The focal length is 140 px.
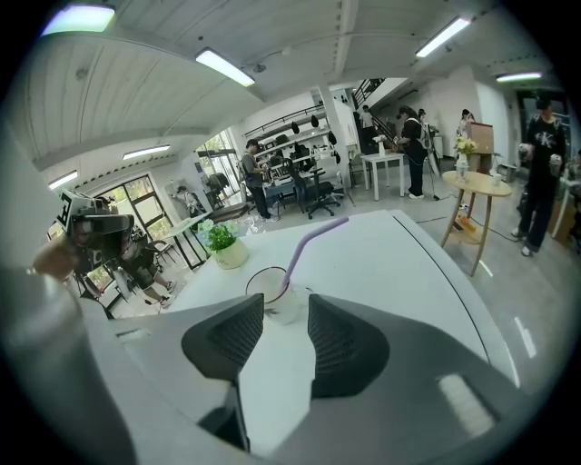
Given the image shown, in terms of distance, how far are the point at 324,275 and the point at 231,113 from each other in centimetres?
448.1

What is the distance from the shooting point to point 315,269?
346mm

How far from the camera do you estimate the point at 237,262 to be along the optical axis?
17.49 inches

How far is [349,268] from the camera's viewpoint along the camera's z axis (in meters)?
0.31

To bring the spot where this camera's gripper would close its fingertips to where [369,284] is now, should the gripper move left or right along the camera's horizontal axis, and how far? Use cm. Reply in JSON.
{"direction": "right", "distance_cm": 17.6}

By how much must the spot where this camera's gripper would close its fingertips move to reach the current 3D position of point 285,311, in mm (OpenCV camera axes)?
(2, 81, 102)

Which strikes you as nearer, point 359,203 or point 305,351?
point 305,351

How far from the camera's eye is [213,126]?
321.6cm

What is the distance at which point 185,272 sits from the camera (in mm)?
2221

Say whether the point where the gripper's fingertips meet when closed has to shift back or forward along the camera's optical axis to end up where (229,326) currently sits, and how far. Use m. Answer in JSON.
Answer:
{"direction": "back", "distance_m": 0.049}

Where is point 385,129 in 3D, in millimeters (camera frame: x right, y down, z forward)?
(3990, -4159, 4246)

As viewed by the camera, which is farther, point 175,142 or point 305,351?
point 175,142

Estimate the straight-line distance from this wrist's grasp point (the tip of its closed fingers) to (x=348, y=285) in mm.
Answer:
225

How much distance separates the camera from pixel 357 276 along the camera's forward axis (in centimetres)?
28.4

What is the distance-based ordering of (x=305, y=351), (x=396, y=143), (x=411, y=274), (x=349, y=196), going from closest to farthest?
(x=305, y=351) → (x=411, y=274) → (x=396, y=143) → (x=349, y=196)

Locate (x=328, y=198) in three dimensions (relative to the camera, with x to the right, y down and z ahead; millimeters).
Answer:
(795, -638, 2690)

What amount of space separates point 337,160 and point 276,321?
3023mm

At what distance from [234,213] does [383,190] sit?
13.625 feet

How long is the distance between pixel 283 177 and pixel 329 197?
100.6 cm

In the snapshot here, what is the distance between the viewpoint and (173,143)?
2939 mm

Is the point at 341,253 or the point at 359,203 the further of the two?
the point at 359,203

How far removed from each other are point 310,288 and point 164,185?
18.644 feet

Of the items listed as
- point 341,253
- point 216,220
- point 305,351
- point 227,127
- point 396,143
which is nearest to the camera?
point 305,351

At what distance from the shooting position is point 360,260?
322 millimetres

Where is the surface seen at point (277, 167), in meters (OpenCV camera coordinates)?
(-0.261, -1.419, 2.968)

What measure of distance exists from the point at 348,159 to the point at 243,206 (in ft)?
11.12

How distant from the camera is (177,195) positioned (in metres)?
4.02
